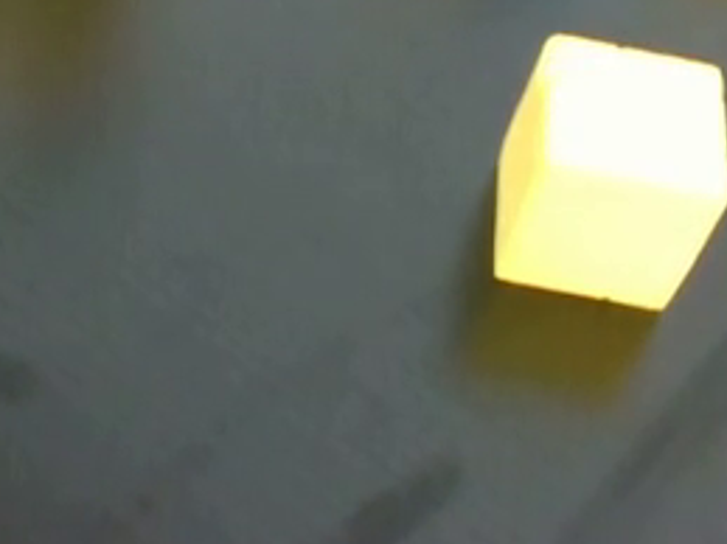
The camera's distance to the spot at pixel (147, 351) comes out to 0.295 m.
The depth of the spot at pixel (635, 264) is 0.321 m.
The spot at pixel (360, 279) lies at roughly 0.317 m from the camera.
In camera coordinates, the spot at pixel (422, 169) has a depth of 0.340 m.
From where the picture was taken, the spot at pixel (534, 256) is about 0.321 m away.
